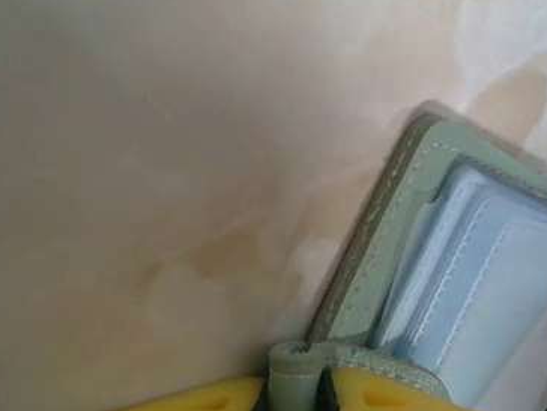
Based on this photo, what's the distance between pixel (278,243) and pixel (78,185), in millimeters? 30
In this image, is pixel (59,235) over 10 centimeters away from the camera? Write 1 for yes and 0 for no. 0
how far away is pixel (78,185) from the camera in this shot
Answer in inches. 2.4
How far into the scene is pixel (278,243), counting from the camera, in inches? 3.2
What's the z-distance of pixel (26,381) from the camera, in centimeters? 6.7
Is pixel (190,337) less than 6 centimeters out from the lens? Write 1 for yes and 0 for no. 0
